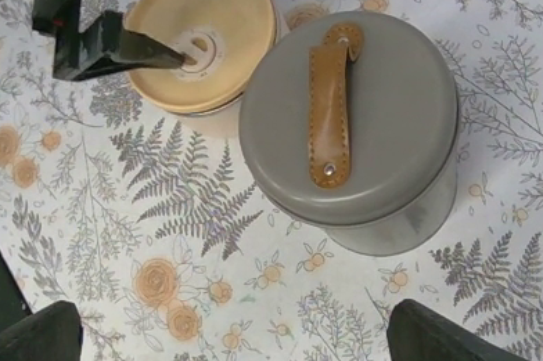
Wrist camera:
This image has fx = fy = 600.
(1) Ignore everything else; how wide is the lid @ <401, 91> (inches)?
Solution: About 4.1in.
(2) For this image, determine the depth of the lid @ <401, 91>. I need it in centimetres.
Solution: About 27.6cm.
